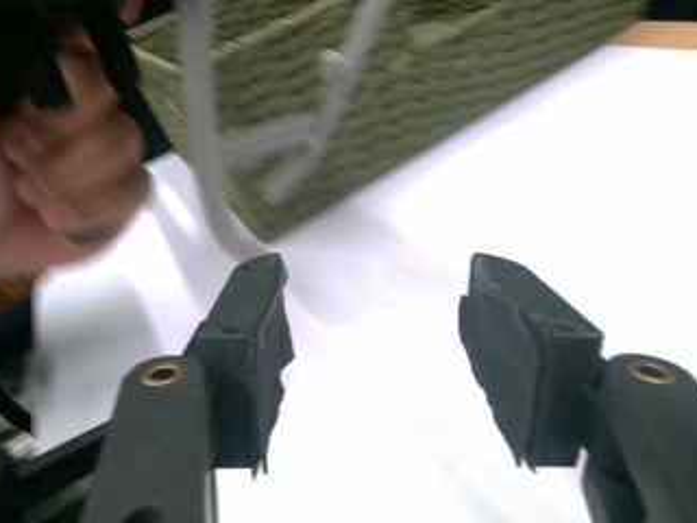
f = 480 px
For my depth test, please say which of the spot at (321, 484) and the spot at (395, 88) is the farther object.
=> the spot at (395, 88)
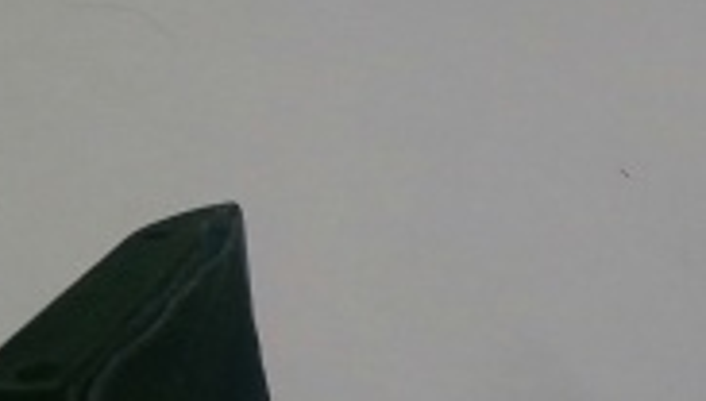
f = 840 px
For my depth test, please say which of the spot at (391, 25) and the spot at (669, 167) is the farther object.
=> the spot at (391, 25)
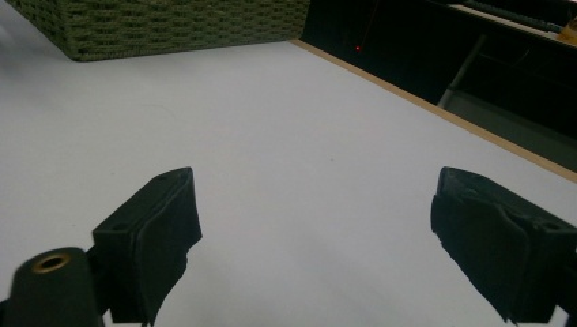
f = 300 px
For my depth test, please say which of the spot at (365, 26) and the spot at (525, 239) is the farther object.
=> the spot at (365, 26)
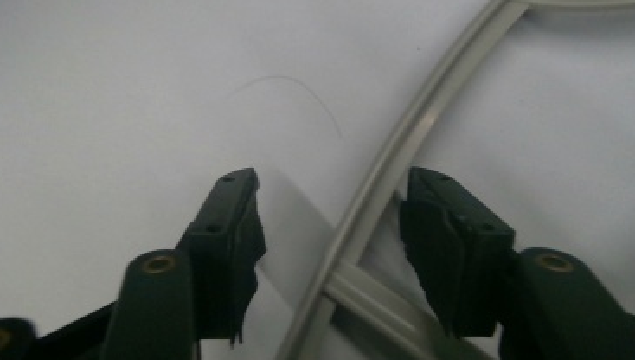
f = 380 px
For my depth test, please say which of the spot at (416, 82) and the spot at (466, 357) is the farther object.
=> the spot at (416, 82)
